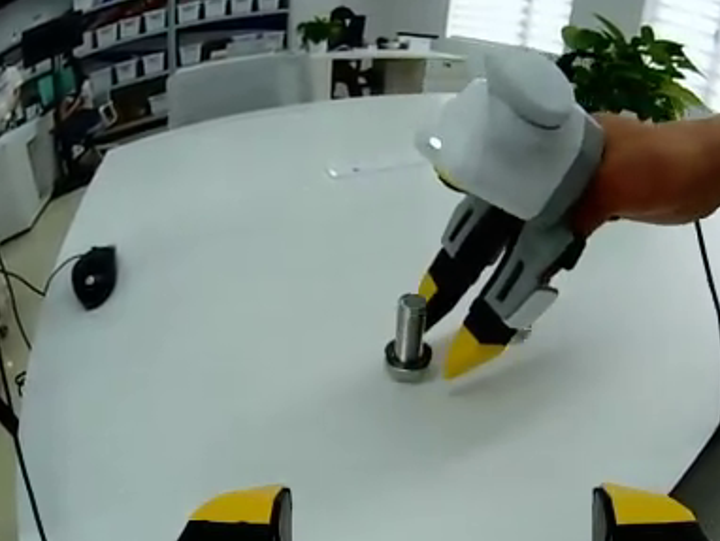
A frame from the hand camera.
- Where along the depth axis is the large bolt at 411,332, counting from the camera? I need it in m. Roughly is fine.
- 0.27 m
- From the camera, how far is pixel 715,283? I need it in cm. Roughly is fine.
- 39 cm
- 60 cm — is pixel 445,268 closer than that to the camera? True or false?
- True
